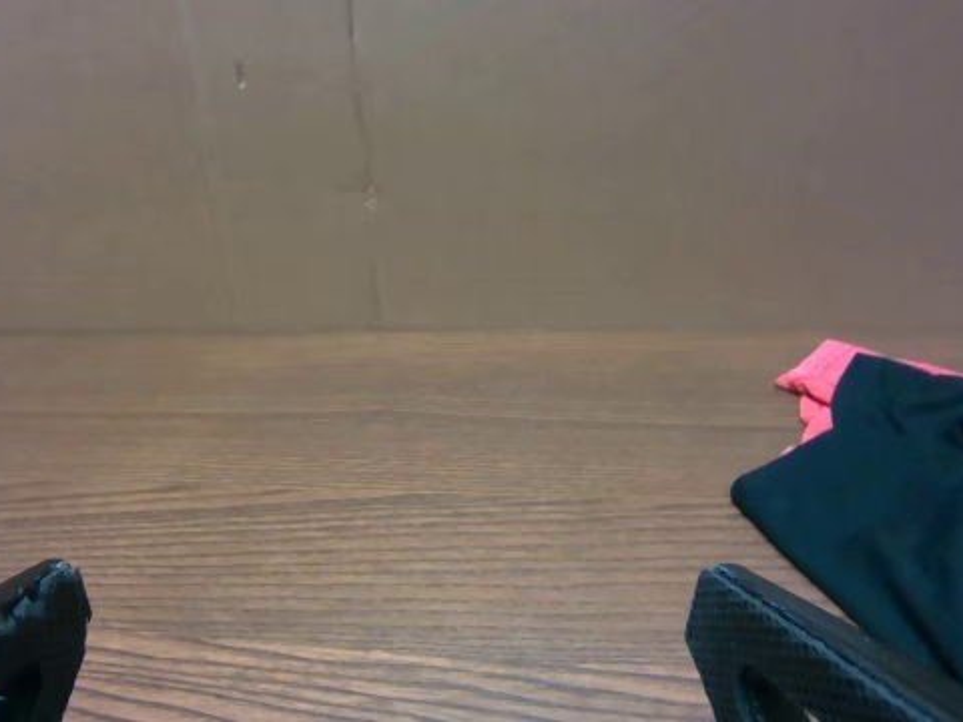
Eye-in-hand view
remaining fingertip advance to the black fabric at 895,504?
0.213 meters
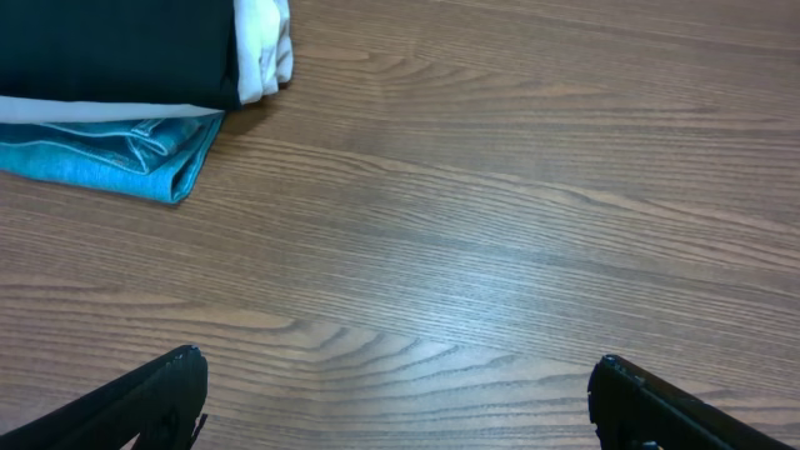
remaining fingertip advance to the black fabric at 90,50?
0.215 meters
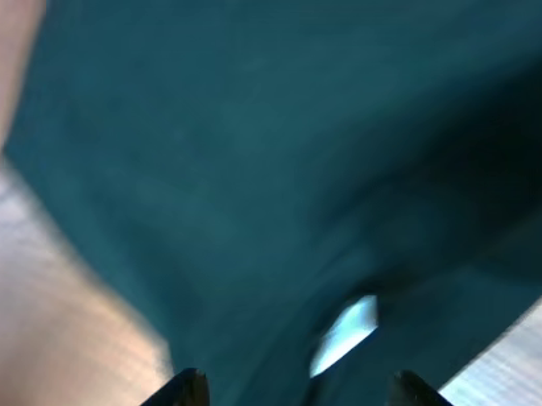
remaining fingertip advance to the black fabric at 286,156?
0.111 meters
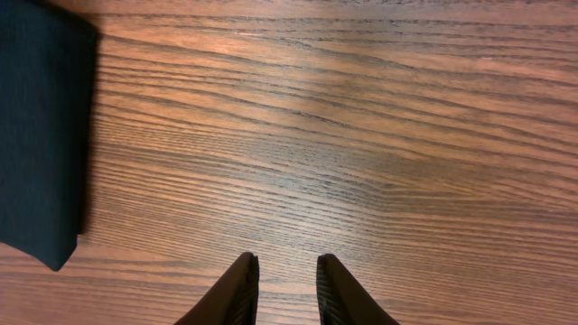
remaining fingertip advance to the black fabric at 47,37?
0.091 meters
